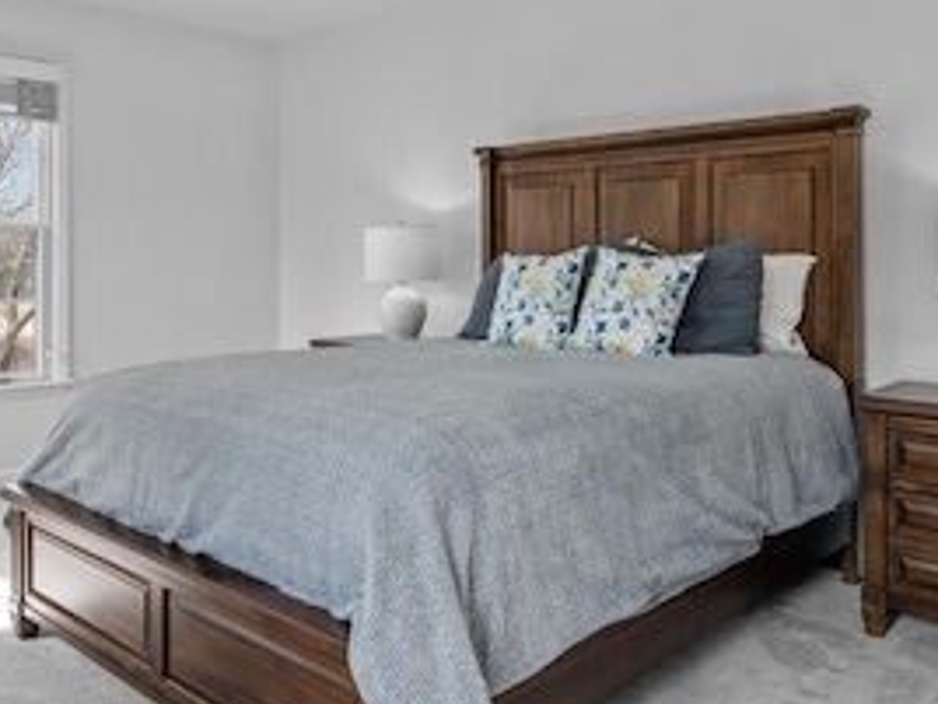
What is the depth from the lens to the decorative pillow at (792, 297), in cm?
341.4
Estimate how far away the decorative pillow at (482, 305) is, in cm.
405.1
